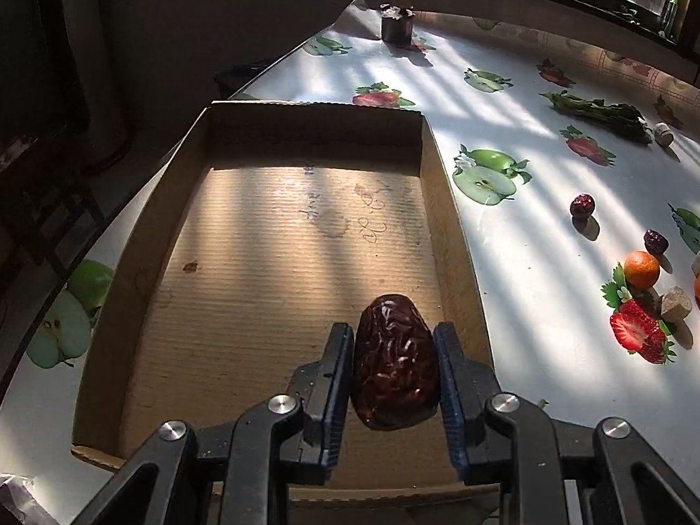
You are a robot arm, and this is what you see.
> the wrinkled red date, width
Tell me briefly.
24 mm
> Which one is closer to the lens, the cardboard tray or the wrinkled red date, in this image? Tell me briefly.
The wrinkled red date.
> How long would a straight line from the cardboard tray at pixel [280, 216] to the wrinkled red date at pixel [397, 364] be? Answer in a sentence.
They're about 194 mm apart.
